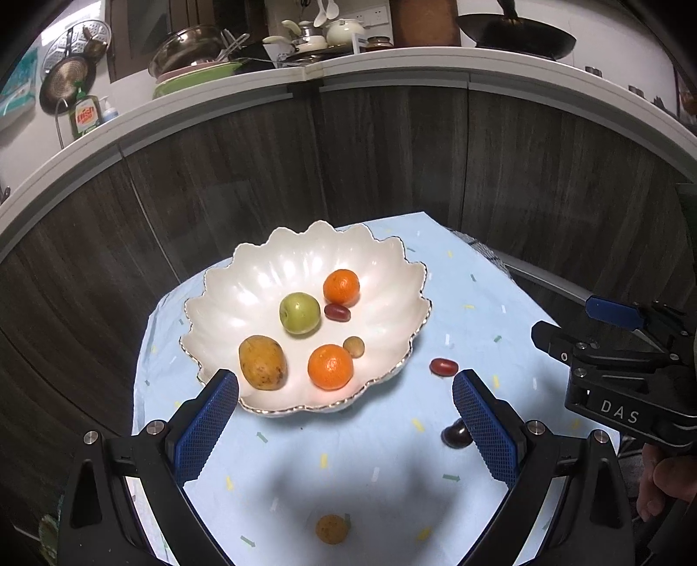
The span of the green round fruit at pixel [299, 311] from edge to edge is 4.7 centimeters.
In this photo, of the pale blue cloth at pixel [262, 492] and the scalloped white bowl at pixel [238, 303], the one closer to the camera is the pale blue cloth.
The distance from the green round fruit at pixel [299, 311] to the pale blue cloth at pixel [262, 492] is 19.4 centimeters.
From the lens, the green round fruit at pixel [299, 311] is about 29.2 centimeters away.
